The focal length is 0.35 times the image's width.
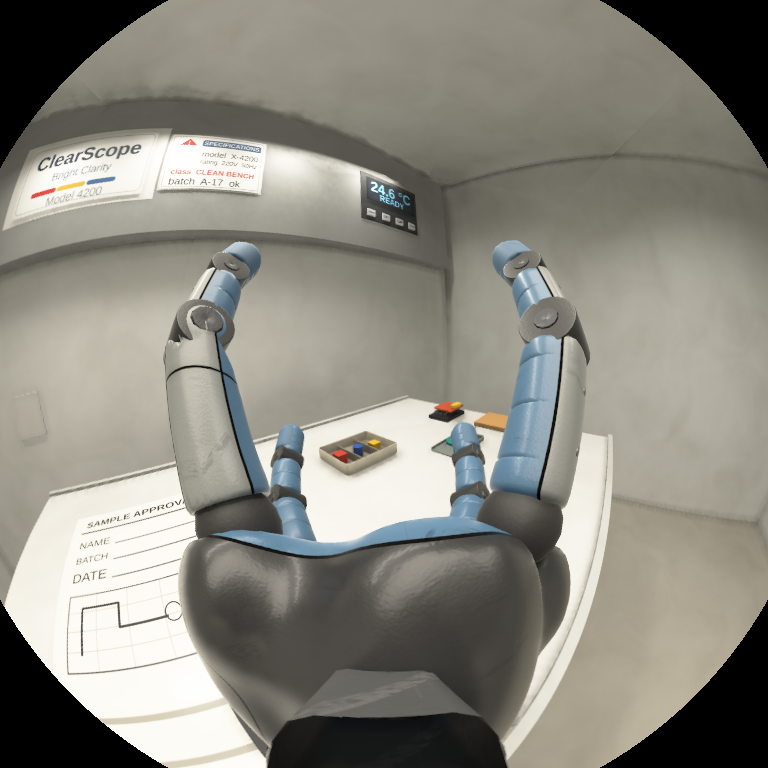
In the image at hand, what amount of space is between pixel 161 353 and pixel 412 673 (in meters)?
1.211

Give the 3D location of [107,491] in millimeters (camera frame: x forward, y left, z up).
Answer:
(407, 778, -302)

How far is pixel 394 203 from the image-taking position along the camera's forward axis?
1.422 metres

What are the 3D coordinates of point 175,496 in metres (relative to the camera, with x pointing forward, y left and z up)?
(0.468, 0.511, -0.276)

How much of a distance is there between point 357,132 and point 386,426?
169.2cm

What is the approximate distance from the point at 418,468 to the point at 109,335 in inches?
48.44

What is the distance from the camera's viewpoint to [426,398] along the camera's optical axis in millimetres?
2057

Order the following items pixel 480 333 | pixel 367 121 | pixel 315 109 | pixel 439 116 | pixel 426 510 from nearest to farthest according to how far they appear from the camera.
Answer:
pixel 426 510 → pixel 315 109 → pixel 439 116 → pixel 367 121 → pixel 480 333

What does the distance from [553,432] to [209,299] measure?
9.1 cm

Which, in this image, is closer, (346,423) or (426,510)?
(426,510)

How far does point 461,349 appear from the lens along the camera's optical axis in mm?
2083

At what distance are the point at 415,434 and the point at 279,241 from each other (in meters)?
1.080

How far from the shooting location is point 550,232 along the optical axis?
135.5cm

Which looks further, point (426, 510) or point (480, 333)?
point (480, 333)

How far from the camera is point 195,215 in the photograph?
71.8 cm

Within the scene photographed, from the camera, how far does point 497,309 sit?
179.1 cm

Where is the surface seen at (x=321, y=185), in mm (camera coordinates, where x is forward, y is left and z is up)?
(1078, 323, 1025)

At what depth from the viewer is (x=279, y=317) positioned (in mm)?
1170

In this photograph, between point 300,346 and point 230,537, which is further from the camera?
point 300,346

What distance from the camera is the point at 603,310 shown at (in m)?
1.230

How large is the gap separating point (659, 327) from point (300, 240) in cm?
211.9

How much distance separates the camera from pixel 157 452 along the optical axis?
81.5cm

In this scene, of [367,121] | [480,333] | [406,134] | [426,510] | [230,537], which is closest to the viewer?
[230,537]
